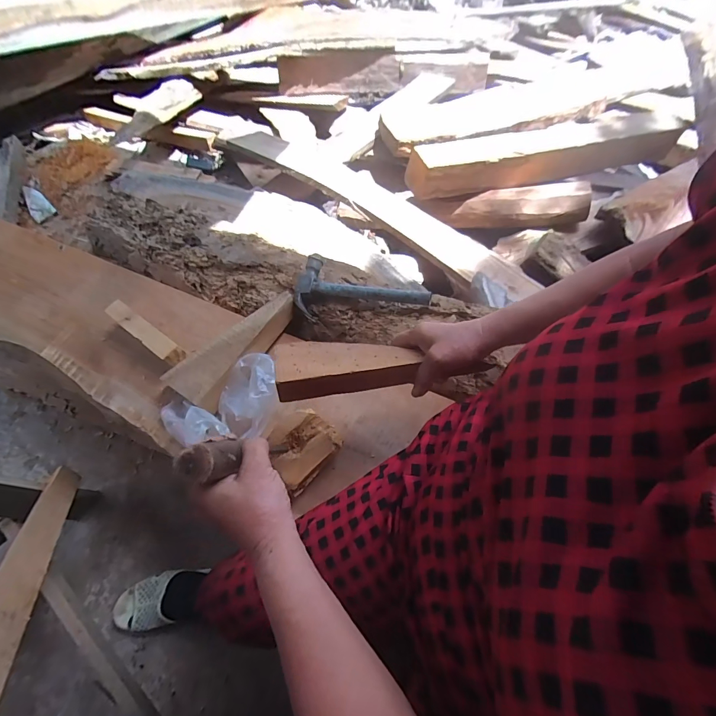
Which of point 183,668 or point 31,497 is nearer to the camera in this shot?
point 31,497

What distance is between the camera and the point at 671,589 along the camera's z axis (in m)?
0.133

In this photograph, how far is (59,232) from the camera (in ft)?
4.446

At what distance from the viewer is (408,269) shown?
1153mm

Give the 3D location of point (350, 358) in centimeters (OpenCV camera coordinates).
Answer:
(-0.9, 0.1, 44.5)

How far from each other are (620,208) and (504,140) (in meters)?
0.369

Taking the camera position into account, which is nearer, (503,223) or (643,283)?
(643,283)

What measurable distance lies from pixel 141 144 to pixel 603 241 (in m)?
1.824

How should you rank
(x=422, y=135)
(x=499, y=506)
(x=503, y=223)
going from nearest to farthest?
1. (x=499, y=506)
2. (x=503, y=223)
3. (x=422, y=135)

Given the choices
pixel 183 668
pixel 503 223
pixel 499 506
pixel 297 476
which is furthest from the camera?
pixel 503 223

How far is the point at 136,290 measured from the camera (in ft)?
2.681

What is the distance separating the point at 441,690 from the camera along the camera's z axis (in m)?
0.272

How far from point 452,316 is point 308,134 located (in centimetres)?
120.0

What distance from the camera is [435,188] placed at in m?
1.028

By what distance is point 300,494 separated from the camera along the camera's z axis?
53.7cm

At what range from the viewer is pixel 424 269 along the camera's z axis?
1078 mm

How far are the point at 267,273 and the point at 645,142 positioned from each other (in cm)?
122.6

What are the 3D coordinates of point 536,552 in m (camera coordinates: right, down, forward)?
(0.086, 0.094, 0.182)

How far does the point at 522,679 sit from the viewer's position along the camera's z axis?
6.36 inches

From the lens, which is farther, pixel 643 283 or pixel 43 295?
pixel 43 295

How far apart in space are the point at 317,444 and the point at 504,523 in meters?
0.345

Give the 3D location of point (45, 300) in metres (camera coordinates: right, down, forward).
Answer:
(-0.721, -0.132, 0.871)

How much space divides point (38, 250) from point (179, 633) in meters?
0.989
